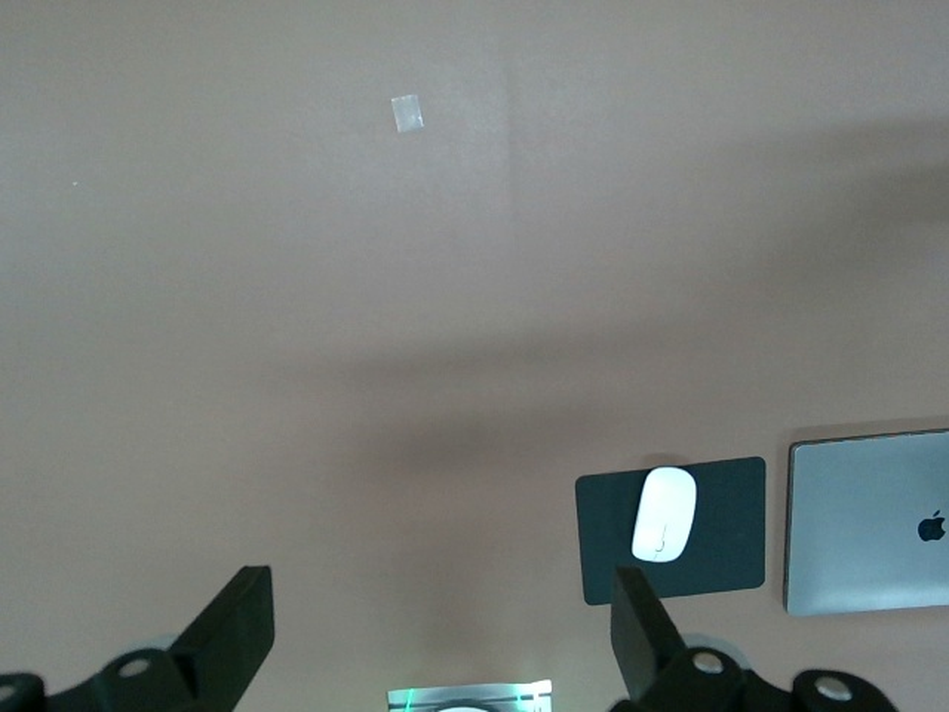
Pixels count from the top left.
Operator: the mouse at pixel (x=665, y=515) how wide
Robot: 6.0 cm
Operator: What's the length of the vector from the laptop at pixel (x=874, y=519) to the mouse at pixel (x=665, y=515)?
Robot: 23.9 cm
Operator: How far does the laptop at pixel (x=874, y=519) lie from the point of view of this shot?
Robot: 63.1 cm
